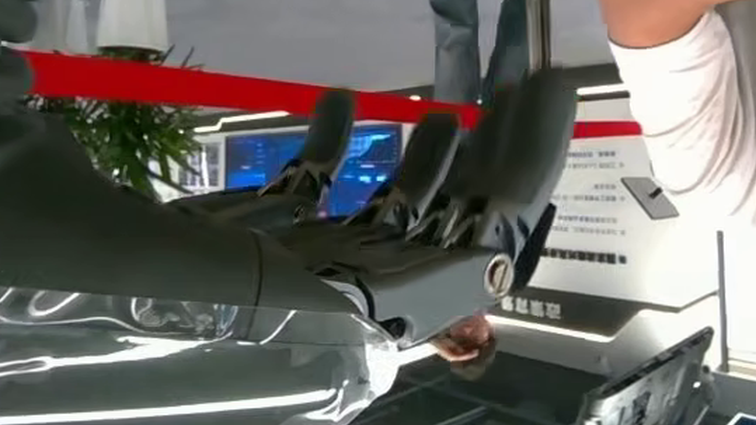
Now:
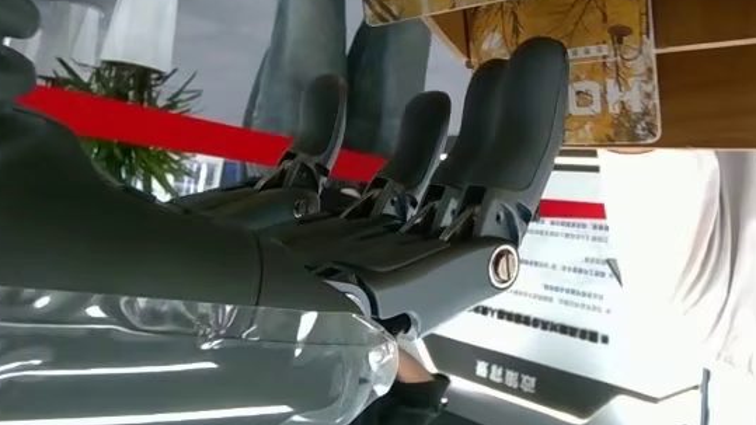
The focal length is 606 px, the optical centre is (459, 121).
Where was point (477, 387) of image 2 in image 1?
[506, 321]
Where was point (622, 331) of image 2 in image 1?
[637, 250]
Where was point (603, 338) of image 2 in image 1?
[621, 259]
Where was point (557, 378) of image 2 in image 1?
[580, 301]
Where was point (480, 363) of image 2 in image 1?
[505, 298]
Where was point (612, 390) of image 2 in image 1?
[634, 306]
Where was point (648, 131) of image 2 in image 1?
out of view
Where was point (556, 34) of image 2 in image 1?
out of view
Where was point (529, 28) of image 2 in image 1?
out of view
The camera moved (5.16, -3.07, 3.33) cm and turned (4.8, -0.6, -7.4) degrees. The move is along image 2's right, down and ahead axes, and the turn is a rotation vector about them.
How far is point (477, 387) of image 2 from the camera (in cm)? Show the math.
Match in image 1: (506, 321)
Lens distortion: small
With the camera's turn undone = (506, 321) rotated by (-4.8, 0.6, 7.4) degrees = (484, 384)
Shift in x = 484 − 477 = 7 px, too small to triangulate
Depth by eye ≈ 510.3 cm
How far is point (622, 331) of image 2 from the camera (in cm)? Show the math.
Match in image 1: (637, 250)
Lens distortion: small
With the camera's turn undone = (637, 250) rotated by (-4.8, 0.6, 7.4) degrees = (626, 328)
Shift in x = 626 − 622 = 4 px, too small to triangulate
Depth by eye ≈ 464.7 cm
